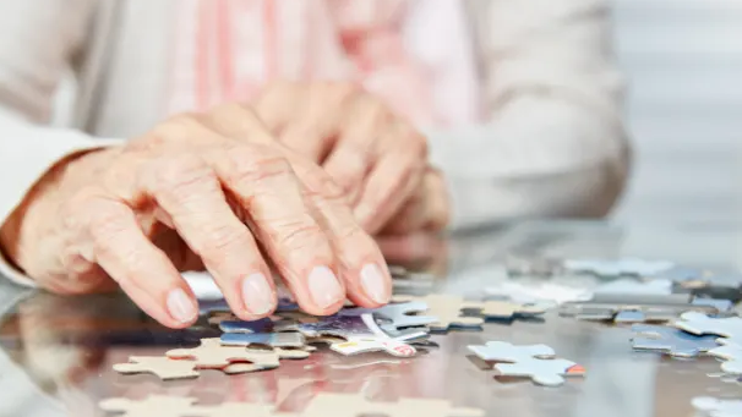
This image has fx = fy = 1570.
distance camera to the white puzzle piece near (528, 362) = 34.4 cm.
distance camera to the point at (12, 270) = 45.3 cm.
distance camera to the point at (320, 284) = 38.0 cm.
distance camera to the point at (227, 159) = 40.8 cm.
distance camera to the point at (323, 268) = 38.3 cm.
